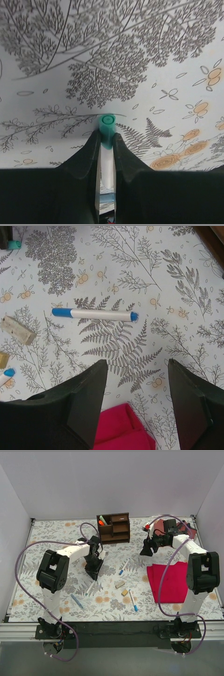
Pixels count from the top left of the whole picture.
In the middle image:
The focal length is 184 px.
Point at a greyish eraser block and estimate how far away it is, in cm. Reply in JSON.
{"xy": [18, 329], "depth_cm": 26.4}
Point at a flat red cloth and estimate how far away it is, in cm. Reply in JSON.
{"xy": [122, 431], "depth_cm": 22.6}
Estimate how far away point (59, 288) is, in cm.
27.3
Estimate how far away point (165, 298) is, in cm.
24.5
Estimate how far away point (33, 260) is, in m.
0.285
